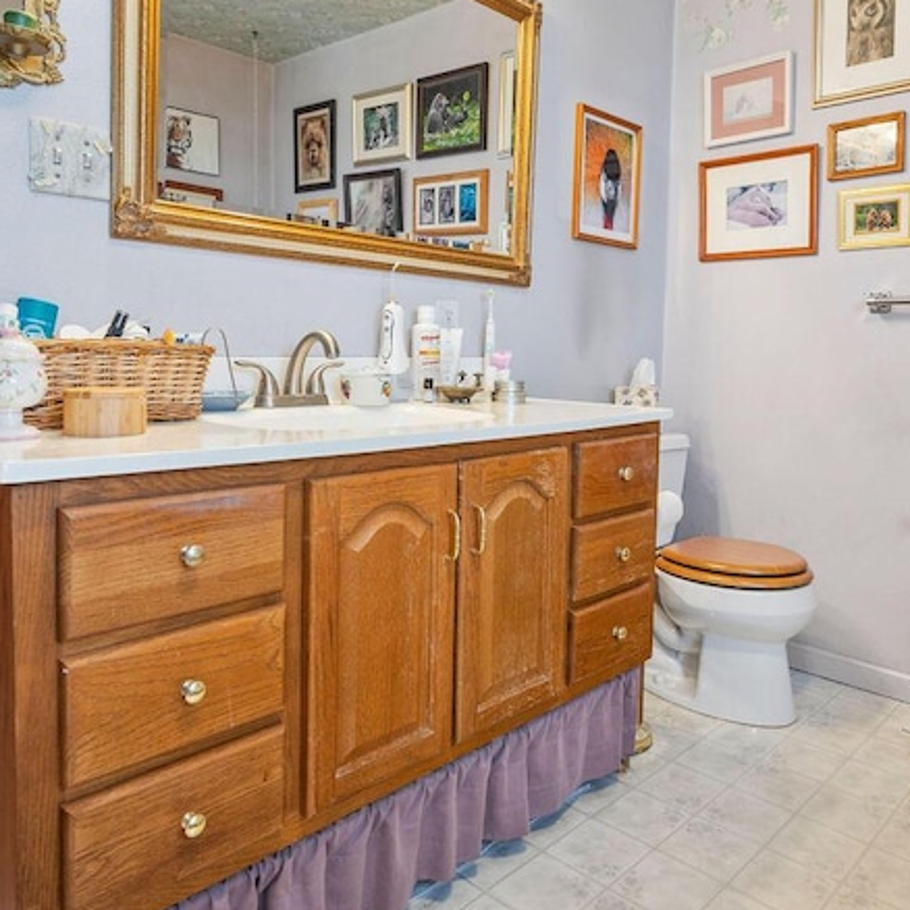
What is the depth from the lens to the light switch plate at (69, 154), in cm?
133.3
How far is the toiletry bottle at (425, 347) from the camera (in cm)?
189.0
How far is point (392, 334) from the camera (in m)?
1.82
